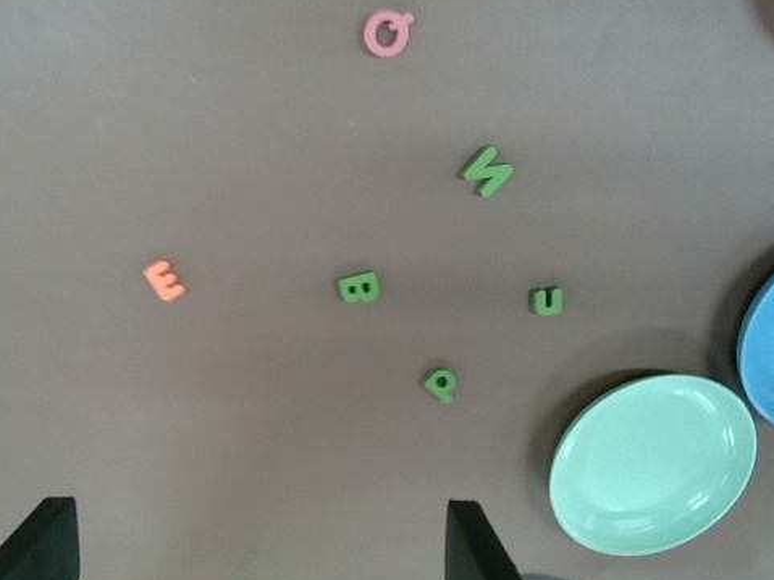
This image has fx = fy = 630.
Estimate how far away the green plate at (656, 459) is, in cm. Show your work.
True span: about 20.2 cm
Edges: (554, 513), (751, 415)
Apparent span = sqrt((751 - 554)^2 + (513 - 415)^2) = 220 px
Distance = focal length * true span / apparent span = 630 * 20.2 / 220 = 57.8 cm
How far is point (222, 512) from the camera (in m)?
0.608
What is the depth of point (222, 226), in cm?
51.6
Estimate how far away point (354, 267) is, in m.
0.533
